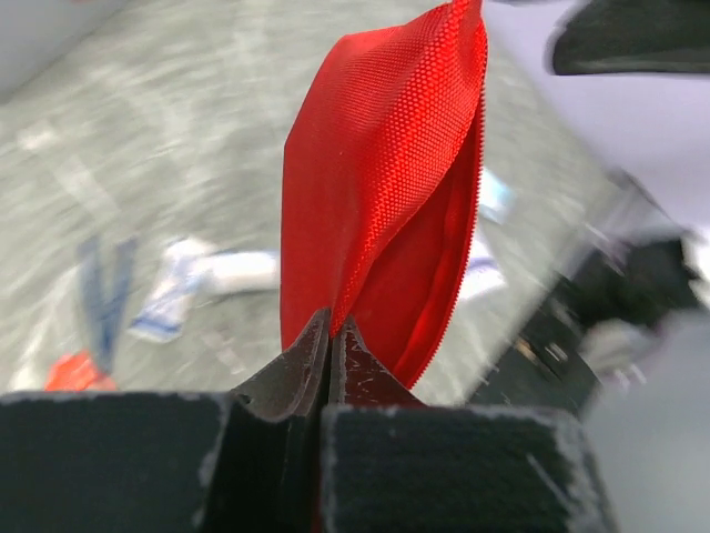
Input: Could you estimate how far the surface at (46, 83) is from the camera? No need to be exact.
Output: Roughly 36 cm
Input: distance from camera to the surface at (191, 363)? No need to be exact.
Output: Roughly 34 cm
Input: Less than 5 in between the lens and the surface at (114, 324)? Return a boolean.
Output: False
